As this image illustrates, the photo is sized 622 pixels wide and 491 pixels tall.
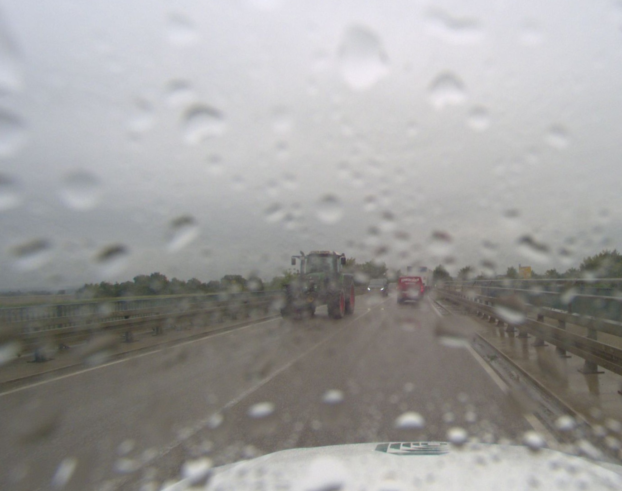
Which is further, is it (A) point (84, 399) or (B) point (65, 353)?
(B) point (65, 353)

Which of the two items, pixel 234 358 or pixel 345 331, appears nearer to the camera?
pixel 234 358

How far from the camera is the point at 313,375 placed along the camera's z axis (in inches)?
274

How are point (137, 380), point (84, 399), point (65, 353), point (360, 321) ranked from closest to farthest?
point (84, 399)
point (137, 380)
point (65, 353)
point (360, 321)

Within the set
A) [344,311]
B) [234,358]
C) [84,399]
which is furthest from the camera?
[344,311]

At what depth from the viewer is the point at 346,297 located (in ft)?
64.6

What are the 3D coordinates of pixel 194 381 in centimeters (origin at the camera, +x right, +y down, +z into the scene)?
(-168, 205, 704)

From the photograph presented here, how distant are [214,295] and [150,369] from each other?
35.5 ft

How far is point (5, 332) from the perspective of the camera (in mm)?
10177

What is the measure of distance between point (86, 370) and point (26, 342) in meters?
1.37

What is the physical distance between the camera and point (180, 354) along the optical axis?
9952mm

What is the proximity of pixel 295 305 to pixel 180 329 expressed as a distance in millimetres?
5572

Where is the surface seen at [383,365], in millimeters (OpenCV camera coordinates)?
(1259, 2042, 7331)

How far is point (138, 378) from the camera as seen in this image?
7525mm

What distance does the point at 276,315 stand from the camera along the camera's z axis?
20.4 meters

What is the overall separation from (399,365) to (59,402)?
4.77 meters

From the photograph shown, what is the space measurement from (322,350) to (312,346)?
74 cm

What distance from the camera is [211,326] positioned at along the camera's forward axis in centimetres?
1533

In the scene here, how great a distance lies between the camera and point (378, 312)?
20.9m

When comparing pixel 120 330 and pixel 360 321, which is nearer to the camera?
pixel 120 330

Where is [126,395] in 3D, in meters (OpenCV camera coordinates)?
(-2.39, 2.01, 6.46)

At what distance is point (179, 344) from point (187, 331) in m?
2.46

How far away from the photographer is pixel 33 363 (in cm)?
922
